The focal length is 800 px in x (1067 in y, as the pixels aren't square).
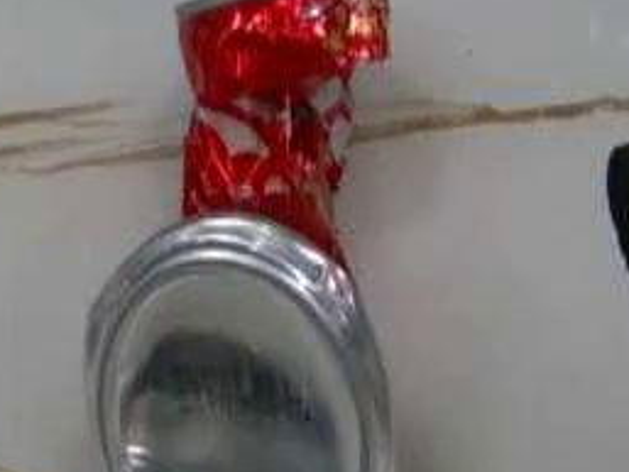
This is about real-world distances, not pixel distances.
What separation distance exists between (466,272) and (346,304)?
0.234 ft

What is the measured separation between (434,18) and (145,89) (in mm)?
89

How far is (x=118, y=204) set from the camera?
0.210 meters

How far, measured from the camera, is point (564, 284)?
190 mm

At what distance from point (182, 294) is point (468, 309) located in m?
0.081

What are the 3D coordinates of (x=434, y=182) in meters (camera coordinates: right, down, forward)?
(0.029, -0.011, 0.208)

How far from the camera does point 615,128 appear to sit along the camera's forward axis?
21.4 centimetres

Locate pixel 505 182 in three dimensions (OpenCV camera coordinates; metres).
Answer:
(0.047, -0.011, 0.207)

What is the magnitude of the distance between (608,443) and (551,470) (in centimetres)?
1.2

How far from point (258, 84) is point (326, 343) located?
5.5cm

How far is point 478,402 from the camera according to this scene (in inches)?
6.90

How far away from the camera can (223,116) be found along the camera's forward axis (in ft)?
0.544

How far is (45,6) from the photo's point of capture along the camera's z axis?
0.260 meters

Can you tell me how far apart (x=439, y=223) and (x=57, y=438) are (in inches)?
3.90

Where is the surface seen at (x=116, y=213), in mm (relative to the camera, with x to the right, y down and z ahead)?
(-54, -4, 208)

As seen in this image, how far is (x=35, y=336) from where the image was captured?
0.188 meters

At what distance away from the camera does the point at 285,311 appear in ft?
0.415

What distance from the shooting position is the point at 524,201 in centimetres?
20.3
